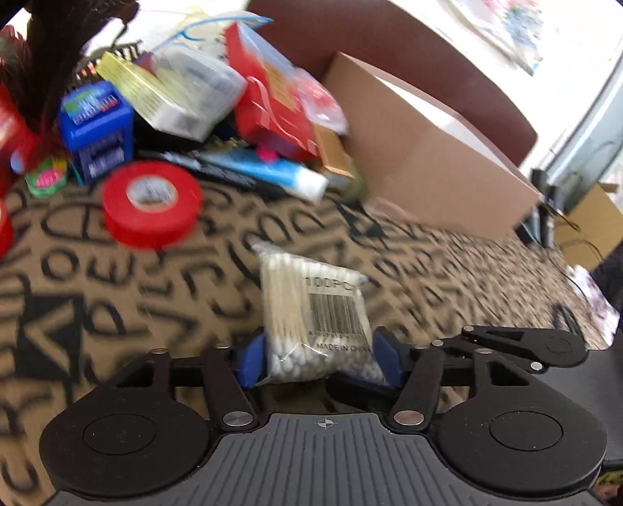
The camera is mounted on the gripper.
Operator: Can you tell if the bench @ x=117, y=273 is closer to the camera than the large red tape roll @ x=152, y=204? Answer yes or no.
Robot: yes
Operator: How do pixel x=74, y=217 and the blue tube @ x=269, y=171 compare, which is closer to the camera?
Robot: pixel x=74, y=217
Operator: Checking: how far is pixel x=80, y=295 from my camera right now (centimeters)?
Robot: 11.7 centimeters
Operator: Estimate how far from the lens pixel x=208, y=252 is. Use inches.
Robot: 7.1 inches
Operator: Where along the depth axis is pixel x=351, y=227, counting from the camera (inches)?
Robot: 10.5 inches
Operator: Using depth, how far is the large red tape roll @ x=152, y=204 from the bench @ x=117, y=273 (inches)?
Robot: 2.1 inches
